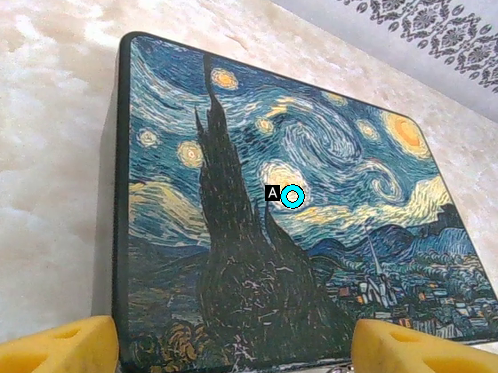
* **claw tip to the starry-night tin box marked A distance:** 105 millimeters
